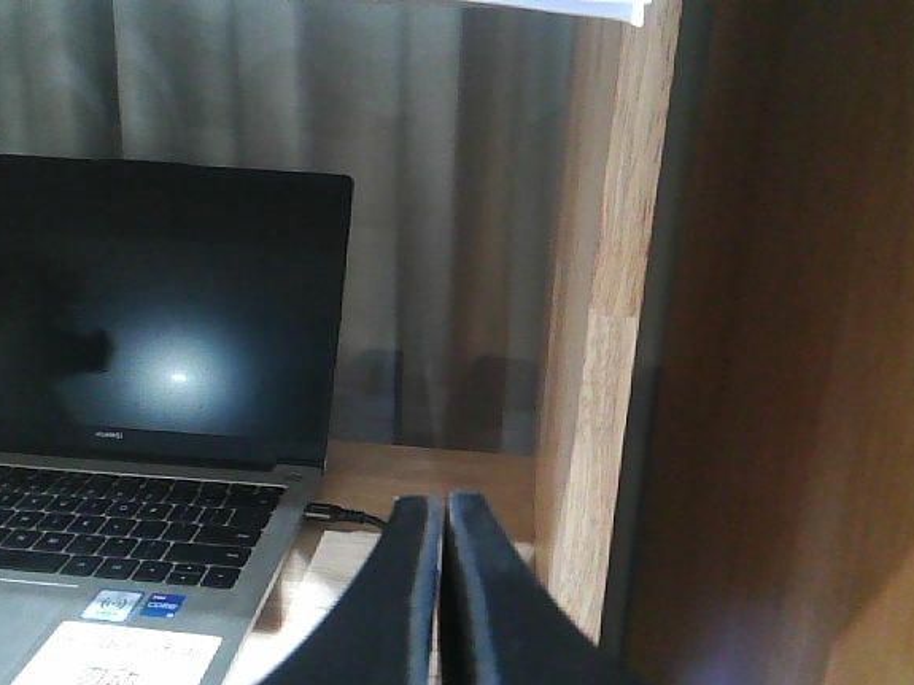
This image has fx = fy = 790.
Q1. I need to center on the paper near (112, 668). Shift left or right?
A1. left

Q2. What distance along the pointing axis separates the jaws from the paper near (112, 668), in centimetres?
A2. 18.0 cm

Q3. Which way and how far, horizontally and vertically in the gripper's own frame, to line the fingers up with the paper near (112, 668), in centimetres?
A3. left by 14.6 cm / down by 18.5 cm

